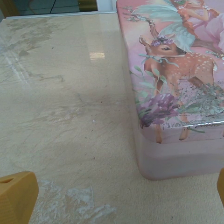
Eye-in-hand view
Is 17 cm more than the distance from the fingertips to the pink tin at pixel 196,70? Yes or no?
yes
